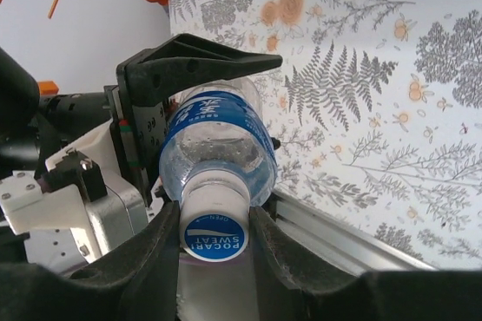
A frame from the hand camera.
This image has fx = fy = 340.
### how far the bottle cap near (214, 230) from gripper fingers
0.7 inches

